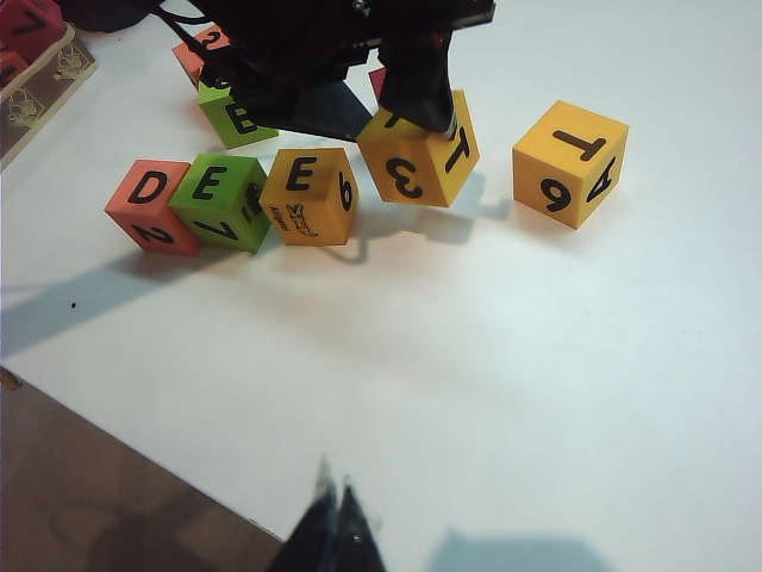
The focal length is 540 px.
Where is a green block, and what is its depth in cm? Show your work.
Position in the image: (216, 199)
Edges: (216, 244), (224, 155)
Span in pixels = sqrt((224 - 216)^2 + (244 - 155)^2) = 89 px
Actual span ≈ 6.6 cm
Distance = focal length * actual span / span in pixels = 540 * 6.6 / 89 = 40.0 cm
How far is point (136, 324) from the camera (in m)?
0.398
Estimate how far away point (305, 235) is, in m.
0.391
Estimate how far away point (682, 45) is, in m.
0.429
